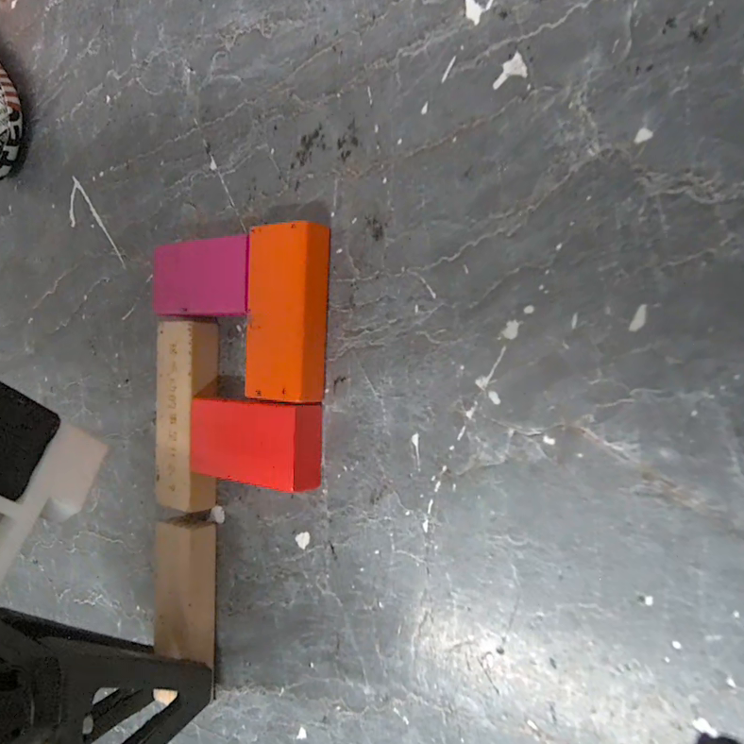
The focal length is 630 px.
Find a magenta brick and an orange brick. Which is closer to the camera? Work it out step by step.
Magenta brick: at (198, 272), depth ≈ 25.8 cm
Orange brick: at (286, 279), depth ≈ 22.8 cm
Comparison: 22.8 < 25.8
Closer to the camera: orange brick
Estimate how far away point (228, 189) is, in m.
0.27
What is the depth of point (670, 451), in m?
0.17
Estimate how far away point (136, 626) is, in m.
0.32
